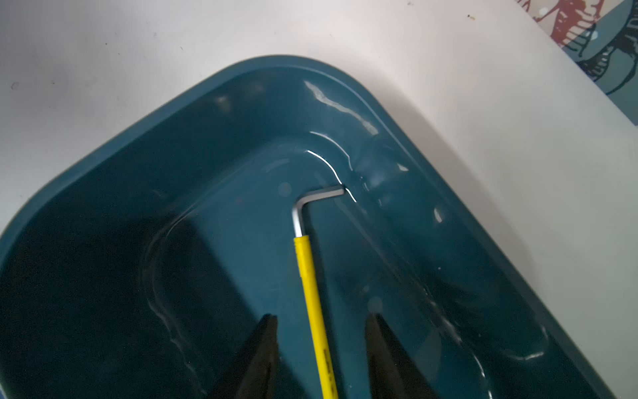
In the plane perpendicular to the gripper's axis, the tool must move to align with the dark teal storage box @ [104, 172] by 86 mm left and 57 mm up.
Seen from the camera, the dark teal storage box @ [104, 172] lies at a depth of 88 mm.
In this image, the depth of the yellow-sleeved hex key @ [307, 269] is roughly 136 mm.
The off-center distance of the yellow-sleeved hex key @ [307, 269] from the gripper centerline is 8 mm left.
